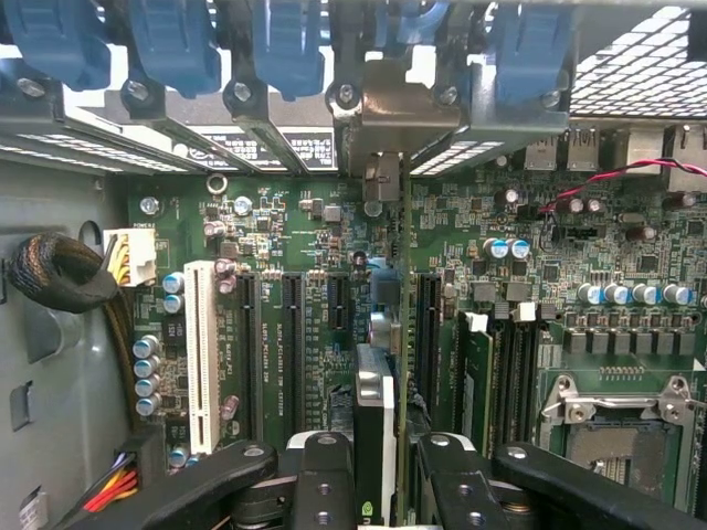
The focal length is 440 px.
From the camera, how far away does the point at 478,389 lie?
0.184 metres

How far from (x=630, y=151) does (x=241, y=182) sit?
0.160 metres

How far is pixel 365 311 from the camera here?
20.2 cm

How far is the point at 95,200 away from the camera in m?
0.183

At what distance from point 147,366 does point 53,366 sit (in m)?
0.042

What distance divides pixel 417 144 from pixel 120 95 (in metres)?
0.067

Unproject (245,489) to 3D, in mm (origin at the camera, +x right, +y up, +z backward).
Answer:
(-22, -46, -90)

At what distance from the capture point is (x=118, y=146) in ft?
0.395

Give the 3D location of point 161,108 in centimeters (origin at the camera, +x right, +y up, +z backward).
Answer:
(-3.8, 3.2, -8.6)

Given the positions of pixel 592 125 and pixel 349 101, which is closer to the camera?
pixel 349 101

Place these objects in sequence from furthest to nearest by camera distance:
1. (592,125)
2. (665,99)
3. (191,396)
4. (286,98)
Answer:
(191,396), (592,125), (665,99), (286,98)

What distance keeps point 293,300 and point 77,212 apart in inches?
3.69

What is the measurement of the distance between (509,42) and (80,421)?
196 mm

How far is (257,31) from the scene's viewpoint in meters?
0.071

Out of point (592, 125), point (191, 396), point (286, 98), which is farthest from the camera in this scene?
point (191, 396)

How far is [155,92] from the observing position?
0.085 meters

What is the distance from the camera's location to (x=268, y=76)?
0.076 m

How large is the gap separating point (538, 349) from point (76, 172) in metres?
0.214

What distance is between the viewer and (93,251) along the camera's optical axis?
0.552ft

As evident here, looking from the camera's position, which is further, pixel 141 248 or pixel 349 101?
pixel 141 248

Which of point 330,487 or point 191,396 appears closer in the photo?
point 330,487

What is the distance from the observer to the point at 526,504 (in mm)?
93

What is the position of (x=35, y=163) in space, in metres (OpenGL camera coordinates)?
(-0.104, 0.035, -0.141)
